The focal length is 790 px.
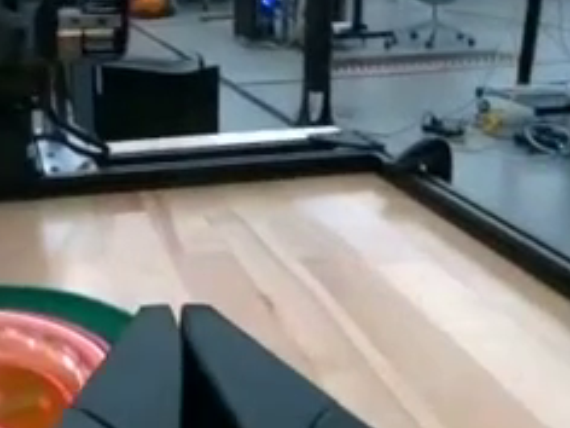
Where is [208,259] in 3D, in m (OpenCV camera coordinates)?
(-0.058, 0.035, 0.598)

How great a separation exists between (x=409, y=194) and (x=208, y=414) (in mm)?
689

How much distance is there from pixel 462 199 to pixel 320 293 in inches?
8.50

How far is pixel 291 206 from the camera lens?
2.357 feet

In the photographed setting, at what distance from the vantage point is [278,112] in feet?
12.356

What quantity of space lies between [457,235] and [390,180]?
142 millimetres

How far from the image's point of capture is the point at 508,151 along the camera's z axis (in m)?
4.029

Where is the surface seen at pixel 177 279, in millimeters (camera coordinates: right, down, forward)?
(-78, 47, 567)

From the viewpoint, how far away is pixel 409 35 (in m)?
5.054

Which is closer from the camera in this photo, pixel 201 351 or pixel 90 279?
pixel 201 351

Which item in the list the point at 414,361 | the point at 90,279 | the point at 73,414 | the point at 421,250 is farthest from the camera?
the point at 421,250

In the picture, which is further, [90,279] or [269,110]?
[269,110]

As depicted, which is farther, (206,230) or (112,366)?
(206,230)

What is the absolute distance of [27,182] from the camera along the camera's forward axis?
2.373 ft

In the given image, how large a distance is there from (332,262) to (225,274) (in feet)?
0.266

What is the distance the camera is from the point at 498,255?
2.082 feet

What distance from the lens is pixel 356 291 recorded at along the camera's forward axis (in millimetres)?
561

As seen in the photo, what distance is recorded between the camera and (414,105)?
4.435 meters

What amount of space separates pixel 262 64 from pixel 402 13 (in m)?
1.170

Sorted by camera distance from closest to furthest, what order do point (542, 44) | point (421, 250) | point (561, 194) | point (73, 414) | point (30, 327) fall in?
1. point (73, 414)
2. point (30, 327)
3. point (421, 250)
4. point (561, 194)
5. point (542, 44)

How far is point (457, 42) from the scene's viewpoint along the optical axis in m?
5.107

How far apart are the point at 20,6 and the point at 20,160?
22.1 cm

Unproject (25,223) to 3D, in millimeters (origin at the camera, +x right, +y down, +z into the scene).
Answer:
(-223, 8, 656)
